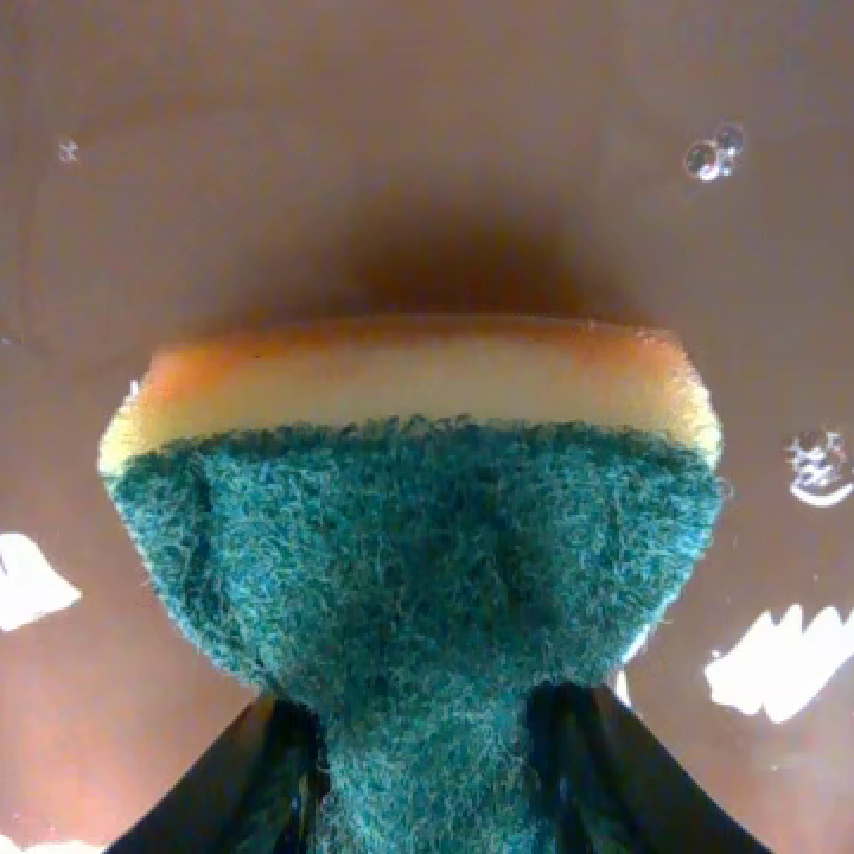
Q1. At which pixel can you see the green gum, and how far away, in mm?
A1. green gum not visible

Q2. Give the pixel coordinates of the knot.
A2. knot not visible

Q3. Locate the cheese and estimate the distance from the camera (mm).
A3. cheese not found

